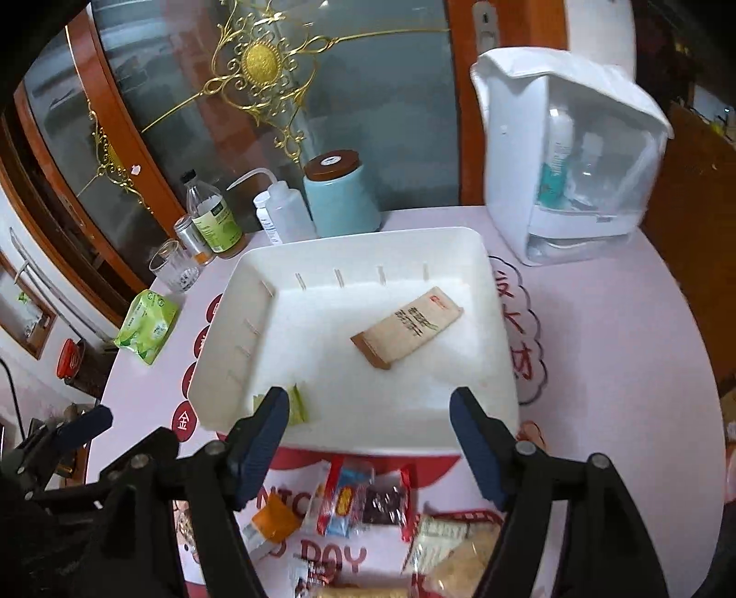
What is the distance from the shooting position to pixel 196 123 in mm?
359

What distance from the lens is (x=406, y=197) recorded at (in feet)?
1.700

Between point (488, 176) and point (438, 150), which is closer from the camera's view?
point (488, 176)

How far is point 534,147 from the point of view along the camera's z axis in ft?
0.716

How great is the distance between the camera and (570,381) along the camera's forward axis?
26.3cm

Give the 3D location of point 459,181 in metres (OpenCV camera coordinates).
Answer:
(0.173, -0.259, 0.475)

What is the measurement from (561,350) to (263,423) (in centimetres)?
33.9

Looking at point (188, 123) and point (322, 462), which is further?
point (188, 123)

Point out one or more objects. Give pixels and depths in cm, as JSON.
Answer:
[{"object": "white tray", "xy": [216, 349], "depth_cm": 29.6}, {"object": "tan cracker pack", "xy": [407, 326], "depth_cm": 33.2}, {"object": "small green snack packet", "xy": [298, 404], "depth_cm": 30.6}]

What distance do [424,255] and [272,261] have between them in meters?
0.208

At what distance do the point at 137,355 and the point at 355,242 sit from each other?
43.3 centimetres

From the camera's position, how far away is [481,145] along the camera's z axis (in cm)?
38.3

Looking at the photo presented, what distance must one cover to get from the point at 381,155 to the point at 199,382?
0.456m

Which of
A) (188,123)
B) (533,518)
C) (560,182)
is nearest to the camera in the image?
(533,518)

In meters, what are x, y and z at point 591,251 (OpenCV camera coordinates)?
(0.344, -0.101, 0.327)

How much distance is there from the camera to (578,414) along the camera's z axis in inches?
9.41

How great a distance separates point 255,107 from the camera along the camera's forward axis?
13.84 inches

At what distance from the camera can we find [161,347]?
0.415 m
